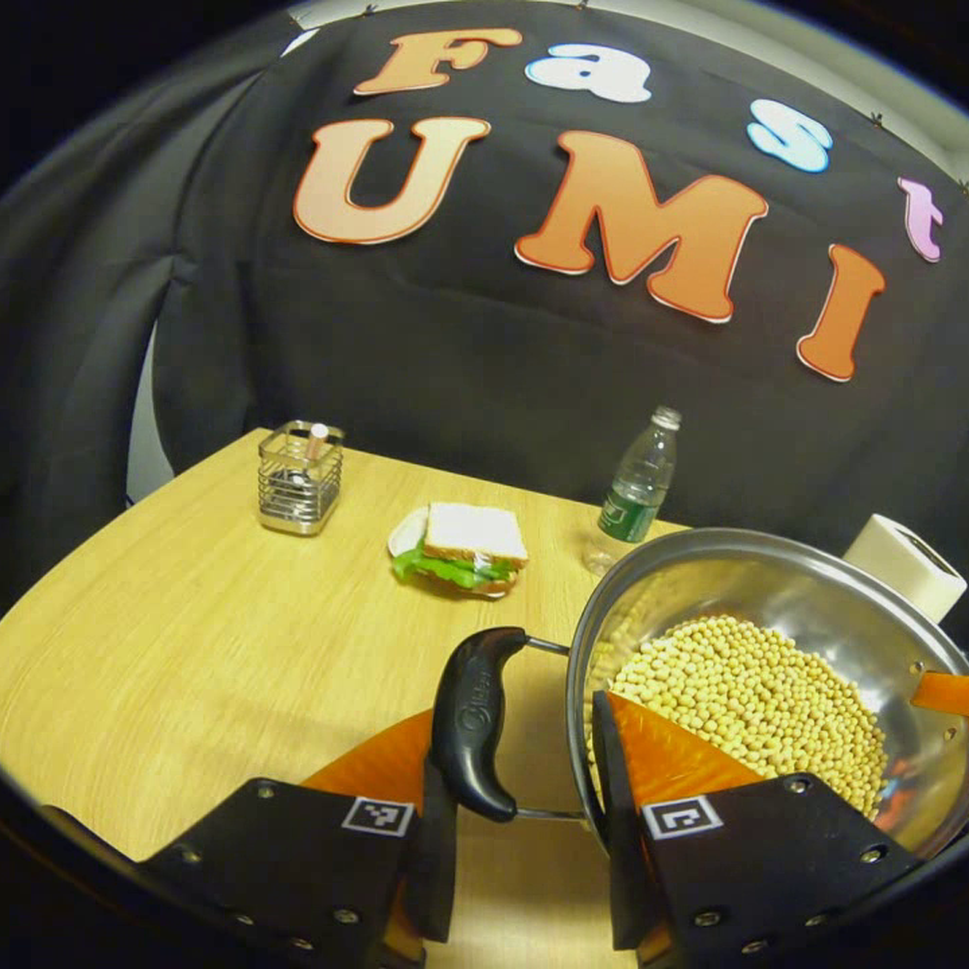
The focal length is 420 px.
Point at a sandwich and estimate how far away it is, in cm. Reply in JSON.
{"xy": [469, 553], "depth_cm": 39.8}
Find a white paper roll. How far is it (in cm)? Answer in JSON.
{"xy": [887, 553], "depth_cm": 45.7}
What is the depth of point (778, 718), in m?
0.188
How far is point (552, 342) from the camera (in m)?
0.597
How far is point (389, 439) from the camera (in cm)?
69.5
